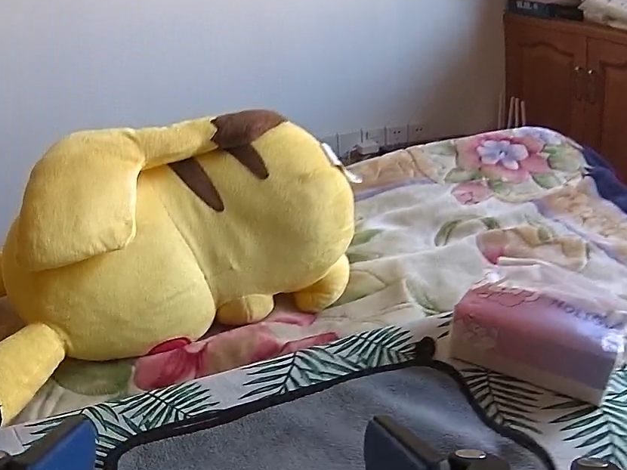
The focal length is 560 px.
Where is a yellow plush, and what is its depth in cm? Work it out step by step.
Pixel: (142, 237)
Edge pixels: (77, 133), (155, 345)
Size in the image = sqrt((155 - 77)**2 + (345 - 133)**2) = 226 px
Real size ~ 22.5 cm
Distance = focal length * real size / size in the image = 560 * 22.5 / 226 = 55.8 cm
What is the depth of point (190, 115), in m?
1.50
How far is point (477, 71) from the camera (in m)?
1.63
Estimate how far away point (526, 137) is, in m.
0.92
